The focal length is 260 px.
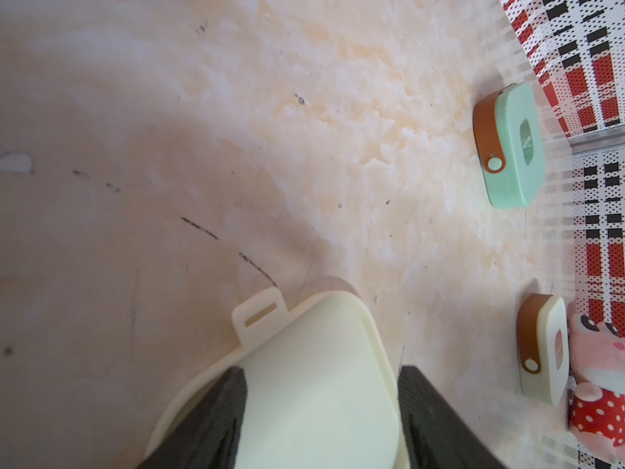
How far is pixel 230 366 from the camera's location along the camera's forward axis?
0.10 meters

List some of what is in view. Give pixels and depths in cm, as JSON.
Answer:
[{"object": "closed cream case", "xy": [542, 349], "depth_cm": 27.9}, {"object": "closed mint case", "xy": [513, 151], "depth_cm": 22.8}]

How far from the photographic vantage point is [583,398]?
41.6 centimetres

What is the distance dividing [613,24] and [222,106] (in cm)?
60.3

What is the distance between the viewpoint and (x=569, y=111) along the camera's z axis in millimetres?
527

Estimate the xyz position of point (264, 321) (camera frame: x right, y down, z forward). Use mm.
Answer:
(-19, 33, 109)

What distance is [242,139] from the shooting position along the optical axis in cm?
10.6

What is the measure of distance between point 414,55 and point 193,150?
0.17 metres

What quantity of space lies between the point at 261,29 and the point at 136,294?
0.11 meters

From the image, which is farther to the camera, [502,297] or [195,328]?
[502,297]

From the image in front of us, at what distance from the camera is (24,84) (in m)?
0.07

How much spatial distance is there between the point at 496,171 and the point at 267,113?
0.23 meters

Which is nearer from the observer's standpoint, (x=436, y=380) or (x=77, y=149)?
(x=77, y=149)

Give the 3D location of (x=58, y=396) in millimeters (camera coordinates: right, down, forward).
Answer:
(-67, 40, 72)

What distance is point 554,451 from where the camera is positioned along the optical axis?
0.38 metres

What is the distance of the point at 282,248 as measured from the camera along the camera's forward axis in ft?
0.38

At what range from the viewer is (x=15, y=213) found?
0.07m

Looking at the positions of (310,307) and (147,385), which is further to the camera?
(310,307)
